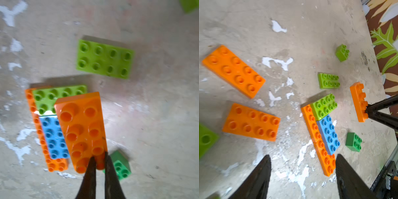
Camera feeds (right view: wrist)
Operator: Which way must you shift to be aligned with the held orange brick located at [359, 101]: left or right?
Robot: right
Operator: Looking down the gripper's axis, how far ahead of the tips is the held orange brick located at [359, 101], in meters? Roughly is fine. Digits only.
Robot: 0.11
